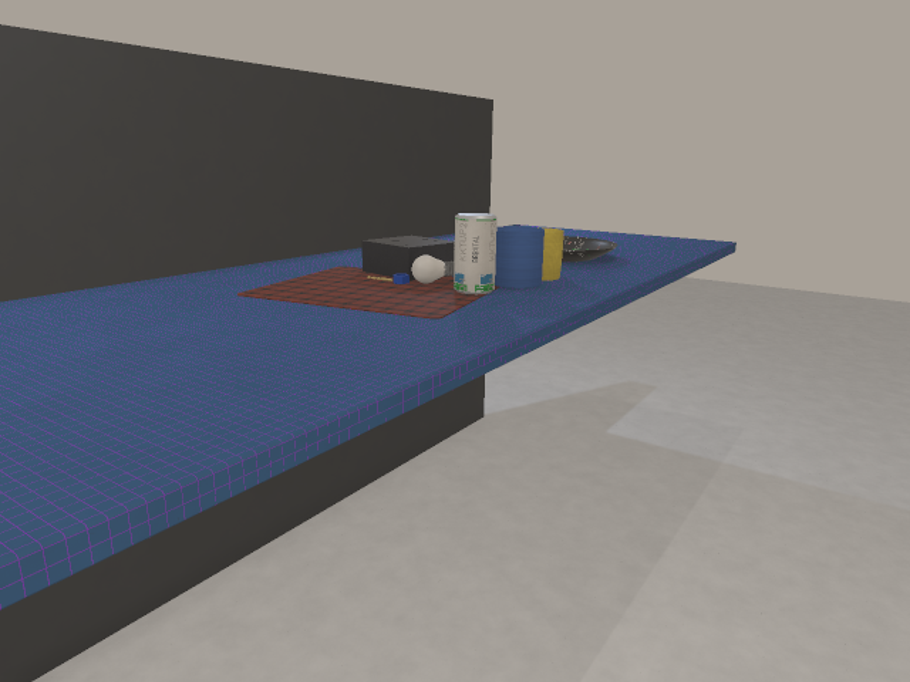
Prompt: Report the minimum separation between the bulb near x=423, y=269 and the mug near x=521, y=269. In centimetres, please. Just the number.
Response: 3

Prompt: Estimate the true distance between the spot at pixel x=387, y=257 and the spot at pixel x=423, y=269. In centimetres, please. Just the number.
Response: 11

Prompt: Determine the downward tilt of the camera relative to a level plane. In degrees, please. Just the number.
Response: 16

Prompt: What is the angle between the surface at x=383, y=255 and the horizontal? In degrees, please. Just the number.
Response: 90

